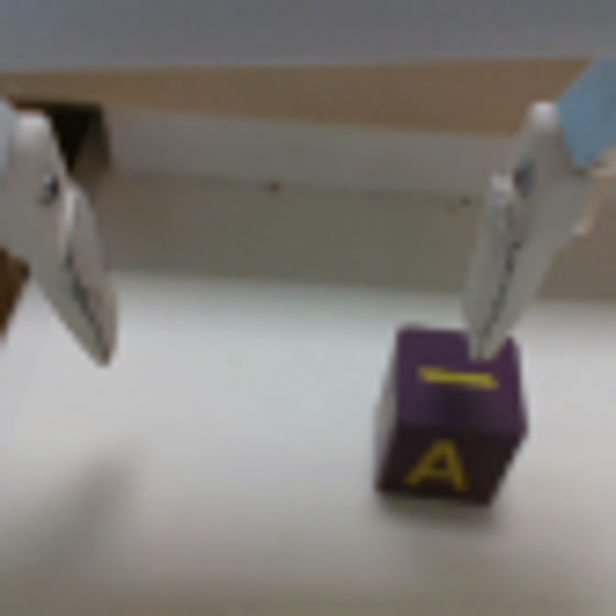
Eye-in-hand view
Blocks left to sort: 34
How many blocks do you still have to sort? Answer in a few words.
34 blocks.

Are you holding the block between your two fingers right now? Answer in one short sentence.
No, the block isn't gripped between my fingers.

What's the range from the camera to the purple block seen at (451, 414)? Use centimeters.
19.5

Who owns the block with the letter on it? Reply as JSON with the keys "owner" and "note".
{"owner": null, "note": "The photo doesn't show who owns the block, so I can't tell."}

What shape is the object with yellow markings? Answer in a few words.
Roughly a cube.

How far back from the lens is the spot at pixel (363, 77)? Use centimeters.
22.6

